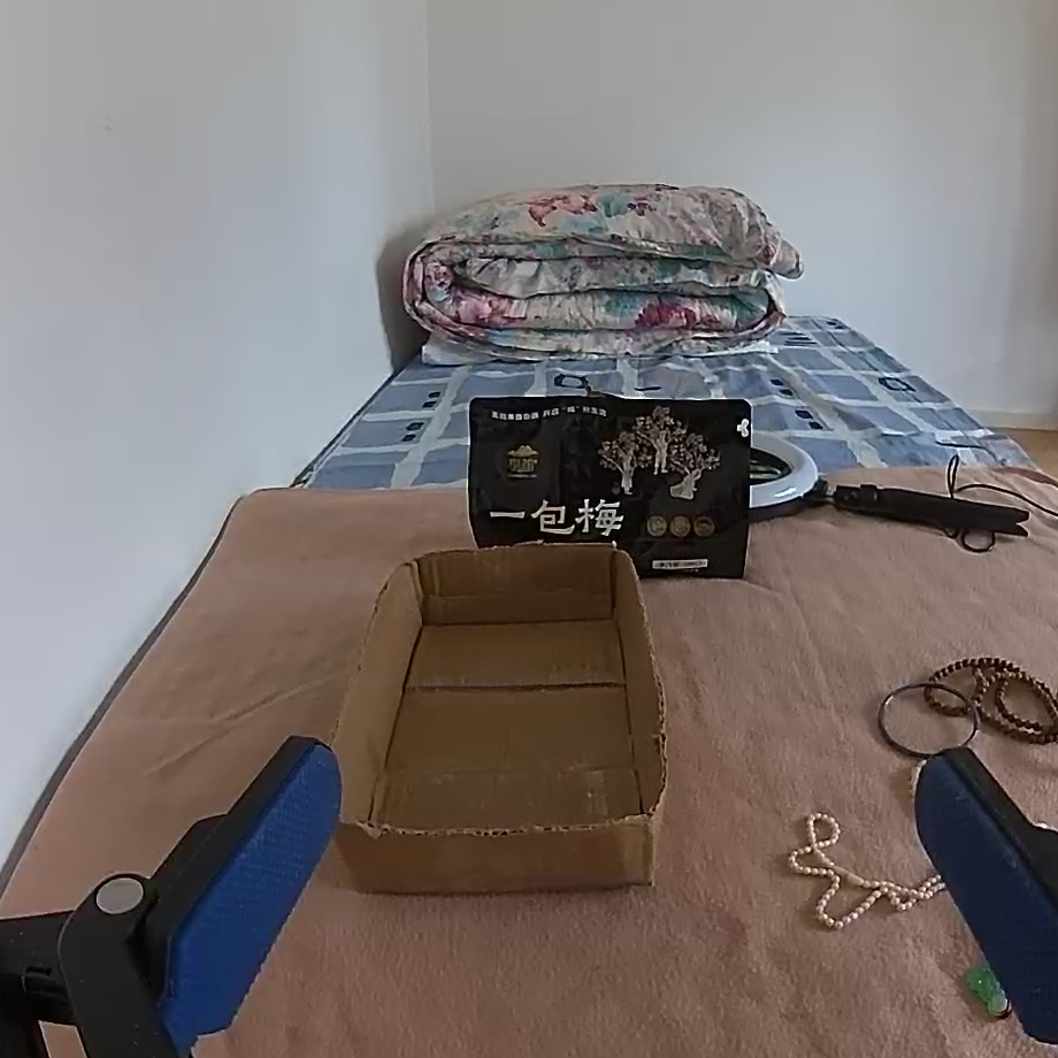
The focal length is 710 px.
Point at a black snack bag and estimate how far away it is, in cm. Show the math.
Pixel: (652, 478)
Edge pixels: (469, 478), (747, 489)
Size in pixels = √((747 − 469)² + (489 − 478)²) = 278 px
Real size ≈ 23.2 cm
Distance = focal length × real size ÷ size in pixels = 710 × 23.2 ÷ 278 = 59.3 cm
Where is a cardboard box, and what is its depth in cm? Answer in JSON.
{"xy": [499, 727], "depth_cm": 44.1}
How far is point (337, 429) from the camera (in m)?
1.03
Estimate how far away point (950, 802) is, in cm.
9.4
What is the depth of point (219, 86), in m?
0.56
